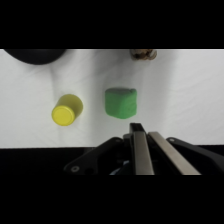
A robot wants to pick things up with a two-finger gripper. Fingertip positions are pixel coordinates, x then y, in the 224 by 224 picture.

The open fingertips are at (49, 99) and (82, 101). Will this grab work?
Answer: No

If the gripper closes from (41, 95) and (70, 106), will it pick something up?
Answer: No

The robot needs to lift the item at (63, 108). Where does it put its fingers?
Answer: [[53, 100], [80, 119]]

